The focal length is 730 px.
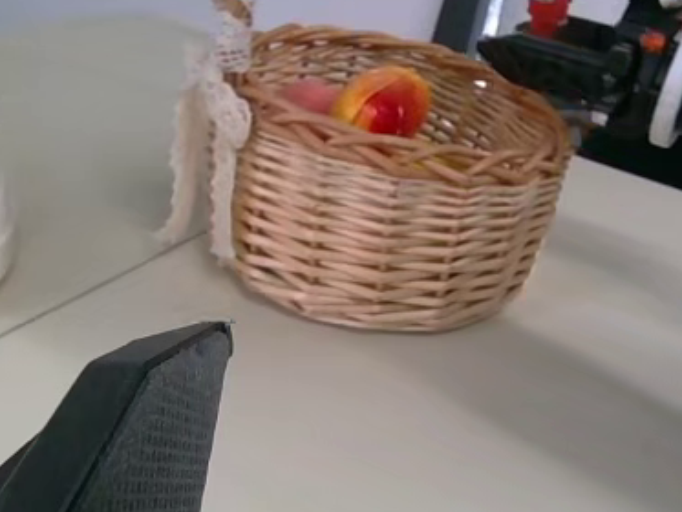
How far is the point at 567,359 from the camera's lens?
0.364 metres

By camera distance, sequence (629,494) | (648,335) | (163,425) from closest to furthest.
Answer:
1. (163,425)
2. (629,494)
3. (648,335)

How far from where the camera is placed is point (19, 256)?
0.370 m

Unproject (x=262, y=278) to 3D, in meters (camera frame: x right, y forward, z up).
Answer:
(-0.038, 0.360, -0.012)

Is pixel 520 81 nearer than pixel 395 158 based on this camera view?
No

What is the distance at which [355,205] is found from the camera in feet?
1.067

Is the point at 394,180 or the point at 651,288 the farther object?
the point at 651,288

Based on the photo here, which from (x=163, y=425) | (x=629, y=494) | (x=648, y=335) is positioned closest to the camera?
(x=163, y=425)

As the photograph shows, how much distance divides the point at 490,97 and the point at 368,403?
0.227 m

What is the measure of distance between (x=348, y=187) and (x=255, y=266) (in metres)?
0.070

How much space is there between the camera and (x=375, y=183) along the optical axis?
319mm

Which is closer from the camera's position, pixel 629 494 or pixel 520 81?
pixel 629 494

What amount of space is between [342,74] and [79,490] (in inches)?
17.00

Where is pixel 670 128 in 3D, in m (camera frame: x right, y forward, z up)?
(0.172, 0.369, 0.067)

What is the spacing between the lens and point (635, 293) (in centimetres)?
44.9

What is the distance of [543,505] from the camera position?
27.2cm

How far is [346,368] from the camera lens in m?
0.329

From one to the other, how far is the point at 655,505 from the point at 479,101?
270mm

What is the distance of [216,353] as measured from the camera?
0.099 meters

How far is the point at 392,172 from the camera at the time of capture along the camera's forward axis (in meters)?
0.316

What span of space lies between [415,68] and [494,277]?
171 millimetres

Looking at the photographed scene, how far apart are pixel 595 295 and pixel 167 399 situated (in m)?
0.397

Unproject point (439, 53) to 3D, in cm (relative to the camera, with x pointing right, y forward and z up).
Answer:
(6.4, 46.8, 13.0)
